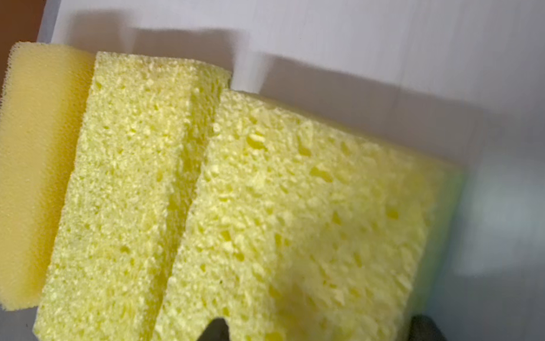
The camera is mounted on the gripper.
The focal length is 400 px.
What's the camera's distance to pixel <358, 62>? 114 mm
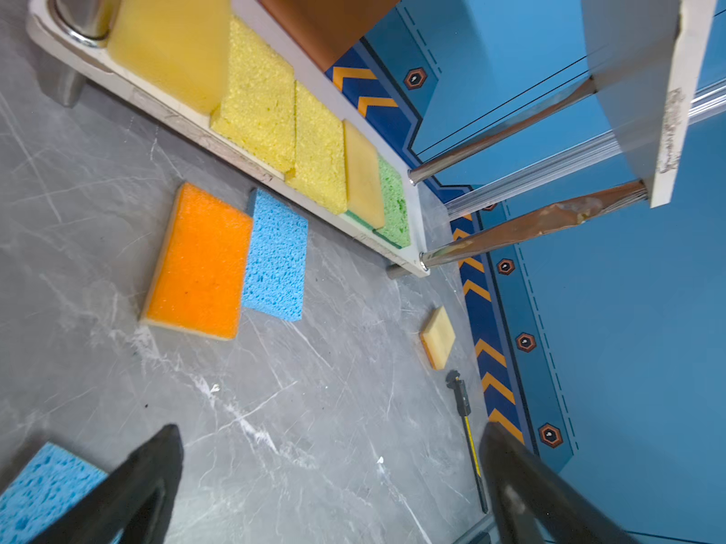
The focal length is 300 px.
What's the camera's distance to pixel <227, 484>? 233 mm
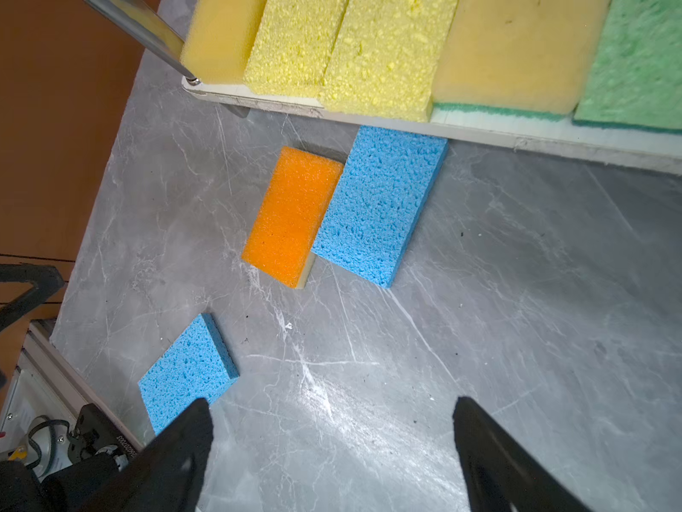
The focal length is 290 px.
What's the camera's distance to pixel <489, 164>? 226 mm
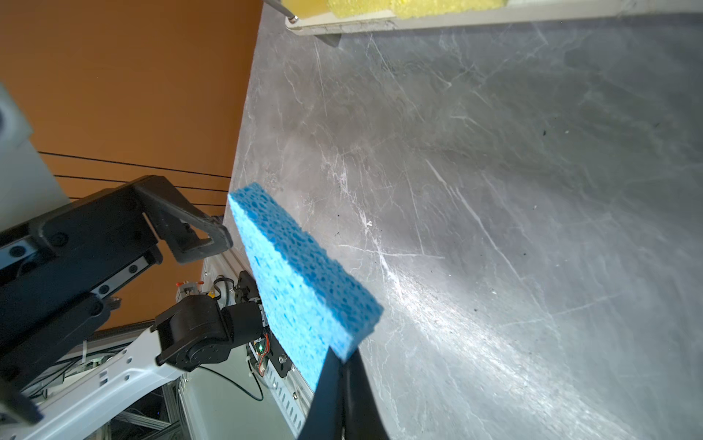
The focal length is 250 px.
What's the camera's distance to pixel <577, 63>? 170 mm
